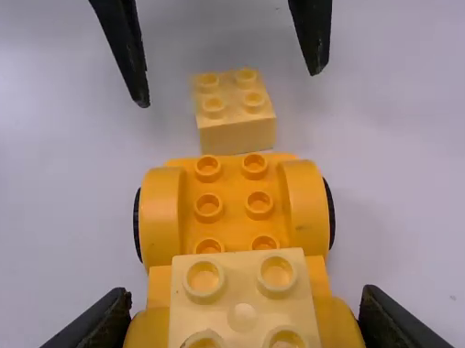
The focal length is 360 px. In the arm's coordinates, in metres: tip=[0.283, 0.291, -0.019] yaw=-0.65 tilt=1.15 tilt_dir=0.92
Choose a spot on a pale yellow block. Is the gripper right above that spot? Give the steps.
Pale yellow block: at (241, 316)
Where the gripper would land: (247, 308)
Offset right in the image ≈ 0.000 m
Offset up in the image ≈ -0.008 m
Image right, in the arm's axes = (cos(yaw), sin(yaw)) = (cos(-0.65), sin(-0.65)) = (0.796, -0.605)
Image up, in the arm's axes = (-sin(yaw), cos(yaw)) = (0.605, 0.796)
Move = offset right · image right + offset up · image up = 0.000 · (0.796, -0.605) + (-0.008) · (0.605, 0.796) = (-0.005, -0.006) m
New position = tip + move = (0.283, 0.291) + (-0.005, -0.006) = (0.278, 0.285) m
Distance to move = √((-0.005)² + (-0.006)²) = 0.008 m
Lined up (within 0.02 m)? 0.008 < 0.02, so yes
